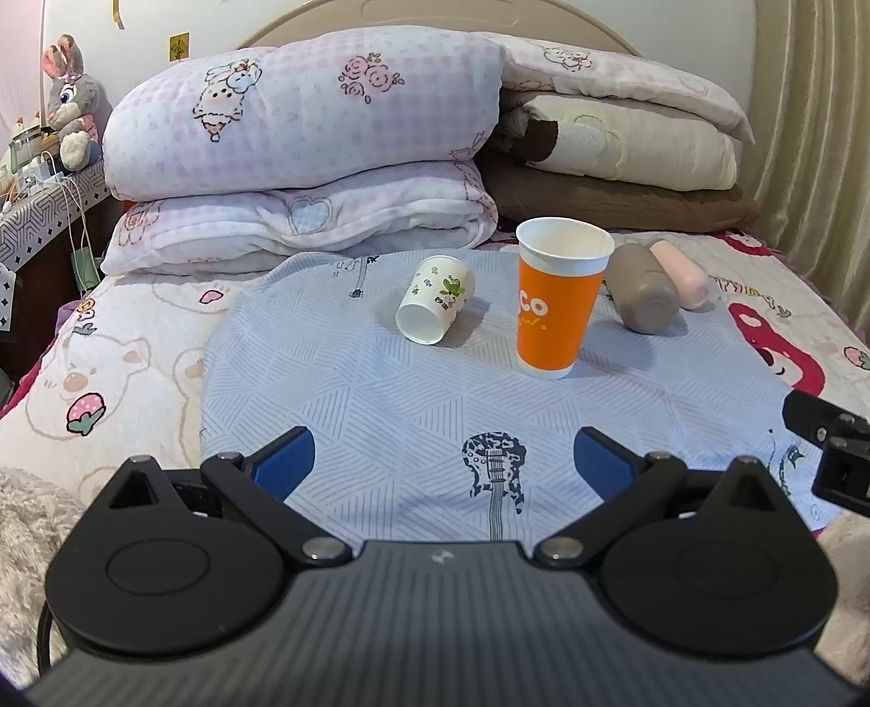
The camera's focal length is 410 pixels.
Input: At a 1.2 inches opening, is the white leaf-printed cup at pixel <442, 285> too wide for the gripper fingers?
Output: Yep
Input: what move in the camera's directions, left/right, up/down and forward/back, gets the white leaf-printed cup at pixel <442, 285> to where the pink bottle at pixel <693, 283> is?
Output: Right by 12.8 inches, up by 0.7 inches, forward by 1.6 inches
Input: In the camera view, which way is the pink bottle from the orange cup at pixel <551, 293>: left or right?
Output: Right
